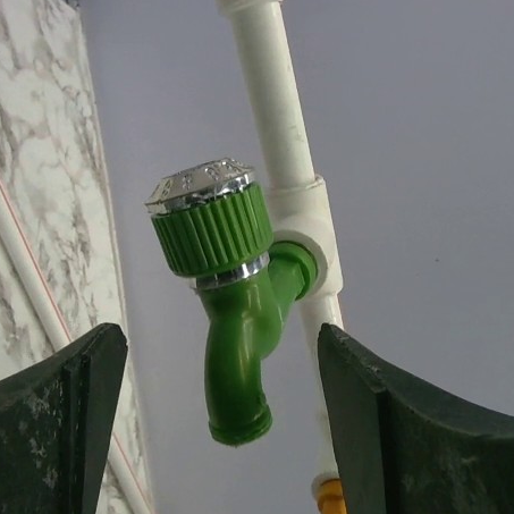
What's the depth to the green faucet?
About 5.3 in.

